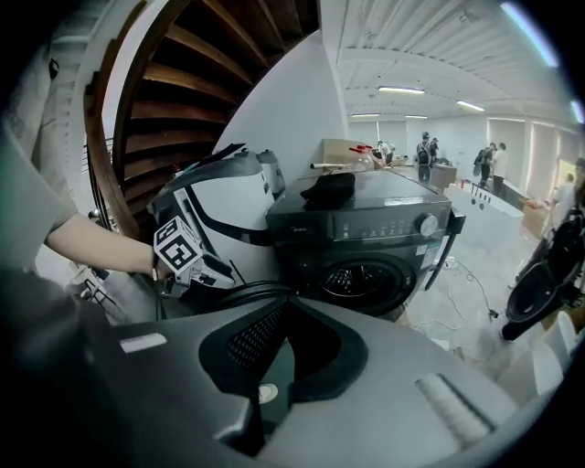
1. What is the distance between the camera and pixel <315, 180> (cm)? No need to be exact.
about 69cm
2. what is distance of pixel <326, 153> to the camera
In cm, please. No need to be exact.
about 136cm
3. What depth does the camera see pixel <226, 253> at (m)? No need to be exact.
about 0.67m
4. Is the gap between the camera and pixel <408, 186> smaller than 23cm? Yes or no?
no
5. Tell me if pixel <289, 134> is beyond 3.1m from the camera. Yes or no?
no
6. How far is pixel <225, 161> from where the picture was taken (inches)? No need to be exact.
about 22in
